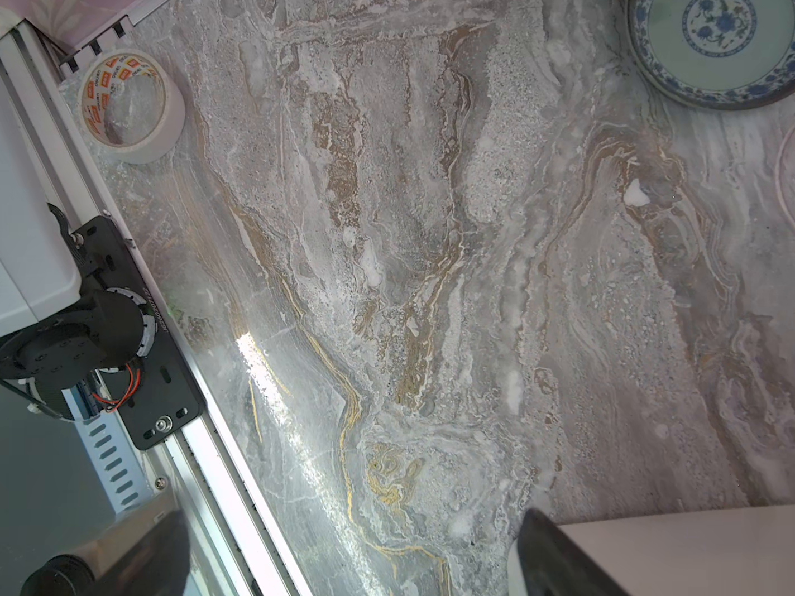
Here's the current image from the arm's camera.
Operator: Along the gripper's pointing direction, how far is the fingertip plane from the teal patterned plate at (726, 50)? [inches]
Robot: Looks like 11.8 in.
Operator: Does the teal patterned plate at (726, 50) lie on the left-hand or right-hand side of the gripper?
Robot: Hmm, right.
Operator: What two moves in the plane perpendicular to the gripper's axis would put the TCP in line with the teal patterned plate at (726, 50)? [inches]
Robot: It's 11.8 in right and 5.3 in up.
